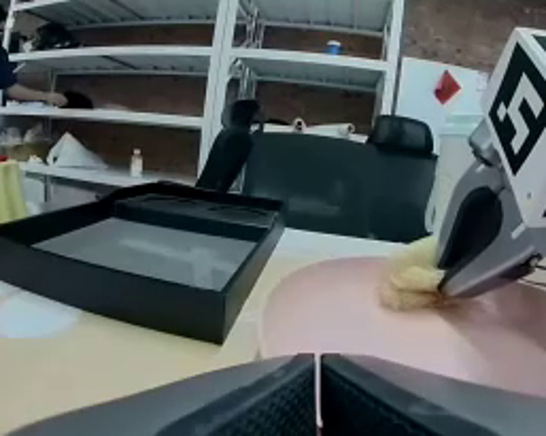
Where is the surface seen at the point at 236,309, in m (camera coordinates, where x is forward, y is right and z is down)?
(0.222, -0.026, 0.064)

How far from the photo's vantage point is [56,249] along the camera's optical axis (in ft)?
0.924

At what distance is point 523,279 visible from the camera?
1.089 feet

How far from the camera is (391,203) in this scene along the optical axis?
4.504ft

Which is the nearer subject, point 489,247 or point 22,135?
point 489,247

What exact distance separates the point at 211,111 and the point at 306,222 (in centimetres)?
93.0

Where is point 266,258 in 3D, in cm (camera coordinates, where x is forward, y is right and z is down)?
(33.9, -0.7, 4.3)

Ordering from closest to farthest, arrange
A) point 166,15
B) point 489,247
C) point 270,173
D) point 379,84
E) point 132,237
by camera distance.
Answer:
1. point 489,247
2. point 132,237
3. point 270,173
4. point 379,84
5. point 166,15

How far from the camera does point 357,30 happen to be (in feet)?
6.806

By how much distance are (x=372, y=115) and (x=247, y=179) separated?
1329 mm

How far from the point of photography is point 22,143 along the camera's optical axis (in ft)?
7.400

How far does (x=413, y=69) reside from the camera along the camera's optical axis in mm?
1560

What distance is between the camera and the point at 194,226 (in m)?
0.391

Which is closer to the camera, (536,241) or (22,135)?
(536,241)

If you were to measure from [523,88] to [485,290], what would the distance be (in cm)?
15.2

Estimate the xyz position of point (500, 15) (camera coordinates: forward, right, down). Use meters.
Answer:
(1.843, 1.723, -1.567)

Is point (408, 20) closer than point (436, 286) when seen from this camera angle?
No

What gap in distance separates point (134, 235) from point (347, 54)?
7.464 feet

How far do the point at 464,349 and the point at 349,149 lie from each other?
4.045 feet

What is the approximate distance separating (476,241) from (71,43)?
2910 mm

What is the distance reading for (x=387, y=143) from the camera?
1.485m

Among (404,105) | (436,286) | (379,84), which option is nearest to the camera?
(436,286)

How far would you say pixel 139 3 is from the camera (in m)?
1.977
